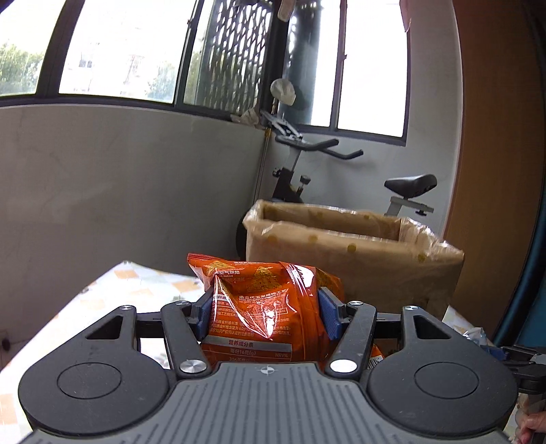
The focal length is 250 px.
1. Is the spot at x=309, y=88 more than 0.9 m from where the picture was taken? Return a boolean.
true
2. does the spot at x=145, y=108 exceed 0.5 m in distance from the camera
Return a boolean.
true
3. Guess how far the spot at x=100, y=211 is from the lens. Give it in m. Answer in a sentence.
The spot at x=100, y=211 sits 0.96 m from the camera.
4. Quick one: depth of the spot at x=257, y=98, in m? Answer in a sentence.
Judging by eye, the spot at x=257, y=98 is 1.79 m from the camera.
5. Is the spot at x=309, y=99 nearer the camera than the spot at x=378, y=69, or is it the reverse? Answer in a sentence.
Depth-wise, of the spot at x=309, y=99 and the spot at x=378, y=69, the nearer is the spot at x=378, y=69.
